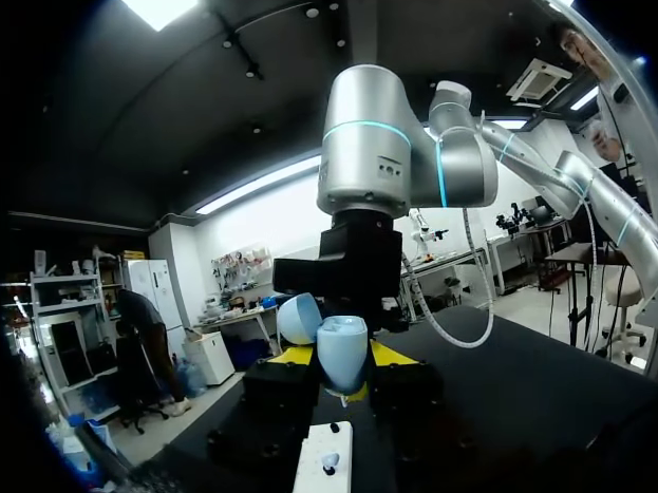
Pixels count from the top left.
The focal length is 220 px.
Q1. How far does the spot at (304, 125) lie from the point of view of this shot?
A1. ~311.8 cm

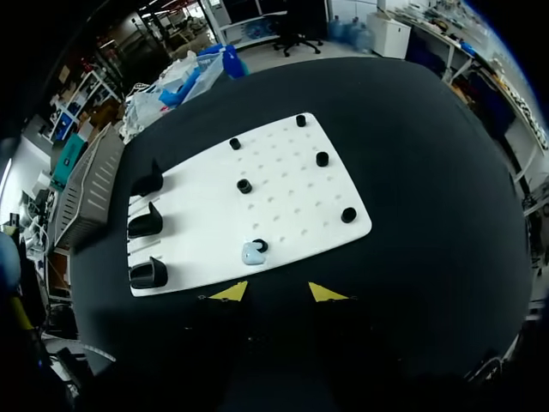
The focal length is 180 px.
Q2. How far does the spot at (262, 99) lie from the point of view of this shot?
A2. ~23.5 cm

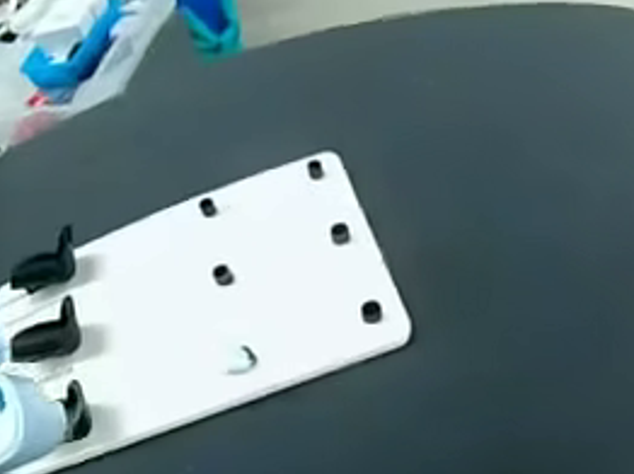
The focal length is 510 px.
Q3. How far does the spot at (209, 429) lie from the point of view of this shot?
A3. ~28.8 cm

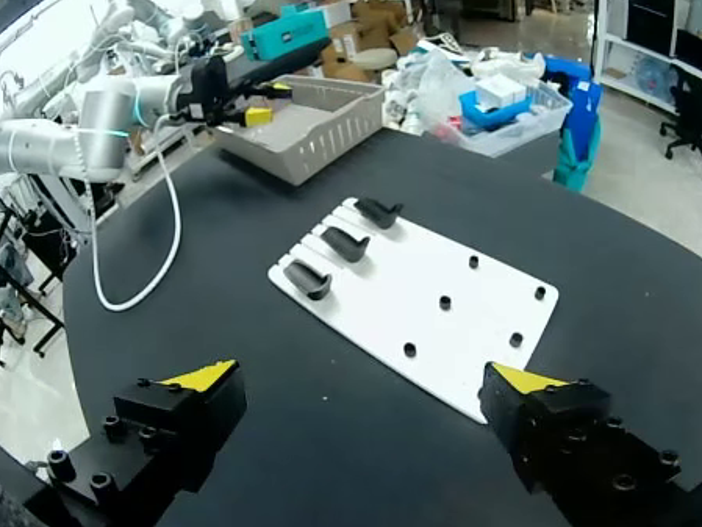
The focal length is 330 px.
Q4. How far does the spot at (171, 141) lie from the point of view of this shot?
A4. ~264.5 cm

